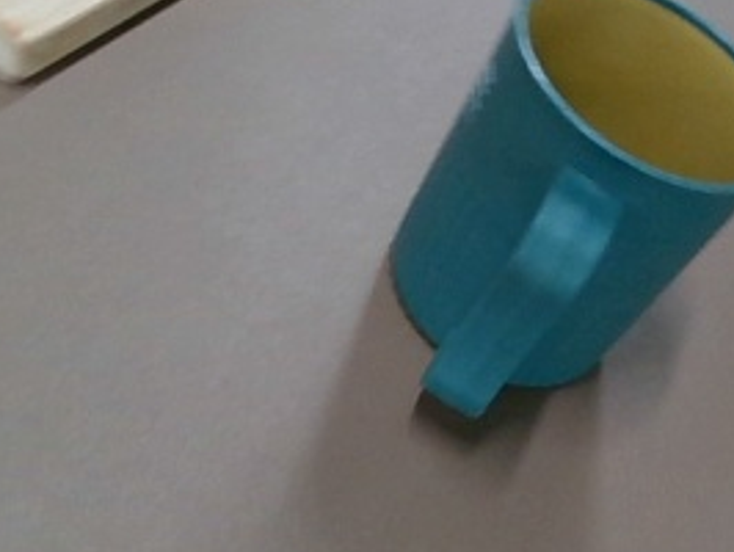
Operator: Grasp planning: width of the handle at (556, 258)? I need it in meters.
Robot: 0.017
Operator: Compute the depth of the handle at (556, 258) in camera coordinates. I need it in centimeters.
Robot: 24.3
